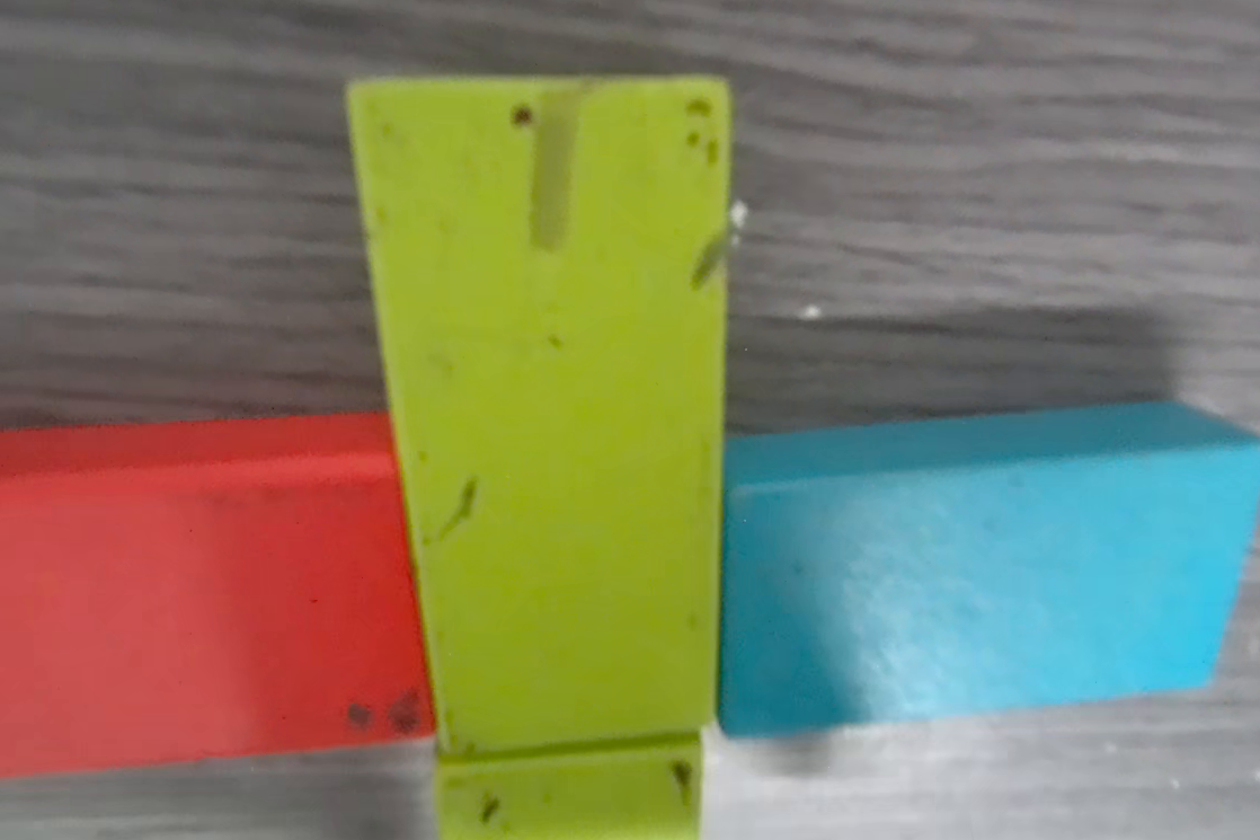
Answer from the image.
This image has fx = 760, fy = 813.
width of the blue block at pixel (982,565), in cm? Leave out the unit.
3.2

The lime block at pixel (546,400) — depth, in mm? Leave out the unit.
68

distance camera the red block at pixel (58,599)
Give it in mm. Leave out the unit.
70

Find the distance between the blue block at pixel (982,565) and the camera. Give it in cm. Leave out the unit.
8.0

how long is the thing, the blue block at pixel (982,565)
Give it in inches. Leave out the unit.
2.3

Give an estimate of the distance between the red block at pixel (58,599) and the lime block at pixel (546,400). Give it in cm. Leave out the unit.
4.8

